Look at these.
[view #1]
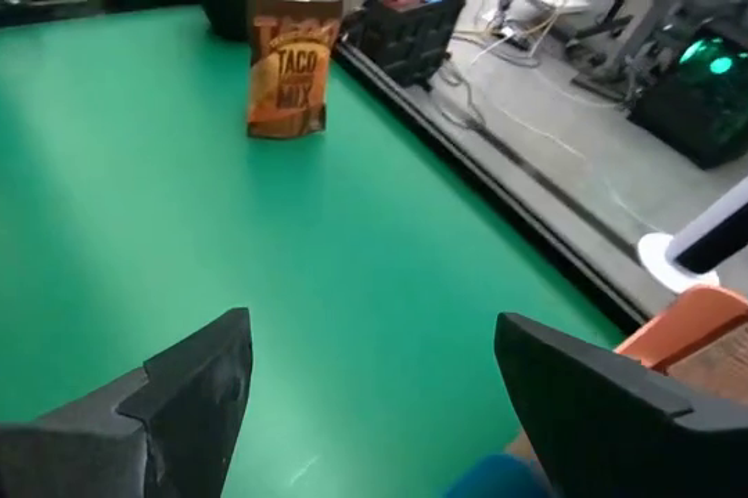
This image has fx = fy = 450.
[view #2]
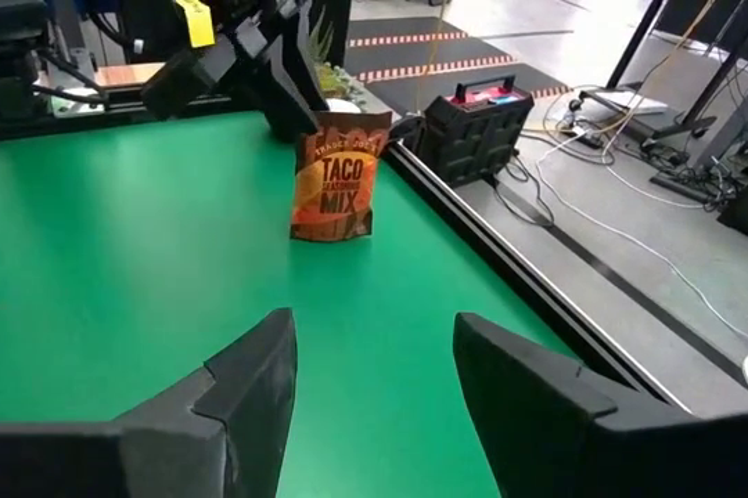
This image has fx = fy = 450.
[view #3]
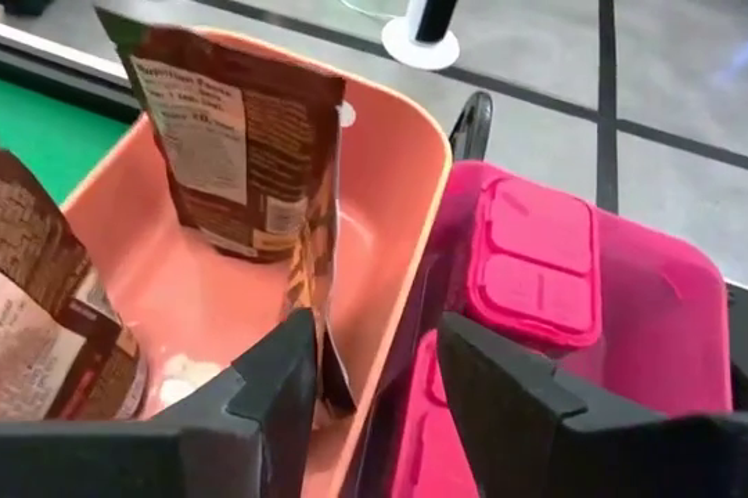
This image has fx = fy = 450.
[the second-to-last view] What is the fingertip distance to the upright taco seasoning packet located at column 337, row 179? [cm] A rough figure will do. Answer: ~28 centimeters
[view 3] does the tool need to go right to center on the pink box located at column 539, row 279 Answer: yep
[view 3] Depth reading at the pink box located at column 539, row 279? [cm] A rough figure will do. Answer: ~16 centimeters
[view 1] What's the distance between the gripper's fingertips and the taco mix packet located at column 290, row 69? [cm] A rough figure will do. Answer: ~32 centimeters
